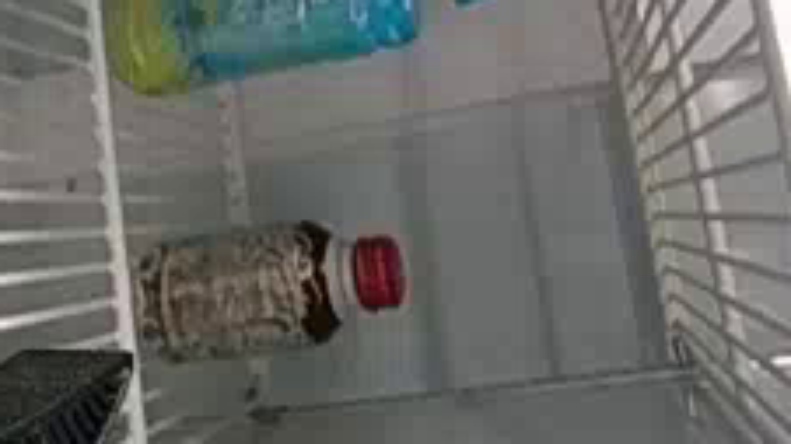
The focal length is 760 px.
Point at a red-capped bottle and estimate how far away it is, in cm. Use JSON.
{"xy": [246, 291], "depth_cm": 36.3}
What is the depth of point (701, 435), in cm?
34.0
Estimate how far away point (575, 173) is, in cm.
51.9
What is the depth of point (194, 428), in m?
0.45
